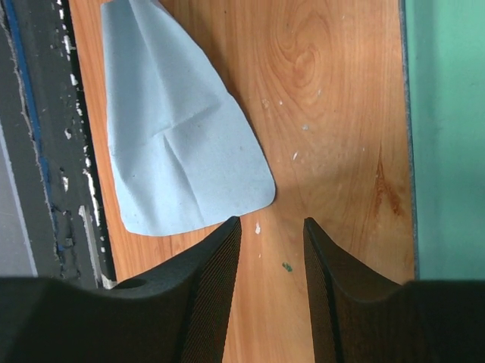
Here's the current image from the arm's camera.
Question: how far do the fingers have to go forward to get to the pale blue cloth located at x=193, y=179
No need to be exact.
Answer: 0.04m

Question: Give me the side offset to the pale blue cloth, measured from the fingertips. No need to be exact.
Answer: 0.05m to the left

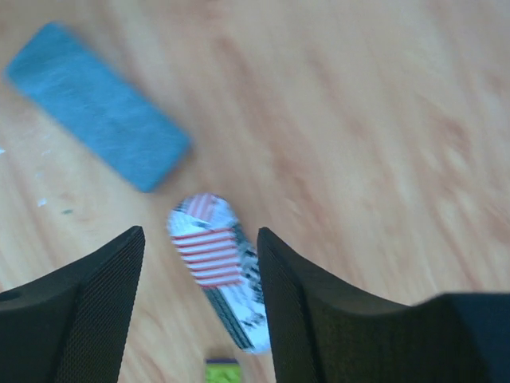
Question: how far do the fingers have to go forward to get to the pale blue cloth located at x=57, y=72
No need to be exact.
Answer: 0.18m

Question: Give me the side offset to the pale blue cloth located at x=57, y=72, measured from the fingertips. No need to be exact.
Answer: 0.13m to the left

